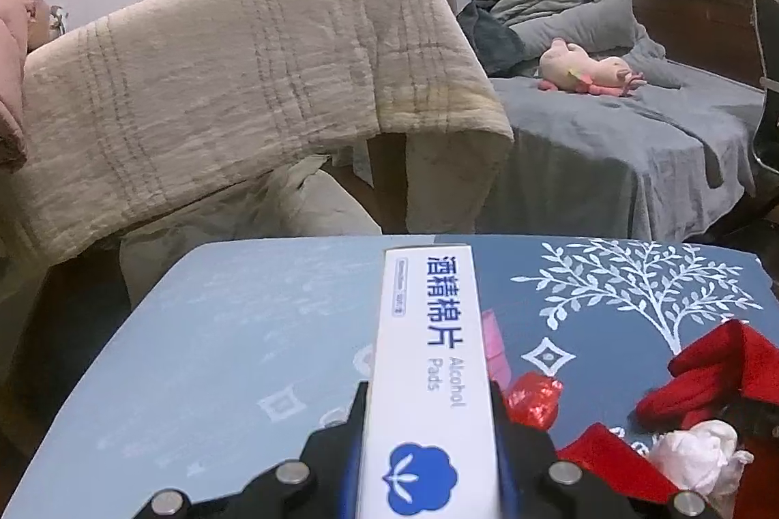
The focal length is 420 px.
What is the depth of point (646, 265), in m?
0.317
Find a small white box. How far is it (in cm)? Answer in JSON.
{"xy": [428, 472], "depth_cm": 8.7}
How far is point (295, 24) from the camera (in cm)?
42.2
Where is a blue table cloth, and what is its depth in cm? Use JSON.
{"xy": [247, 350], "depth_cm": 27.6}
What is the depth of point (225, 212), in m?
1.663
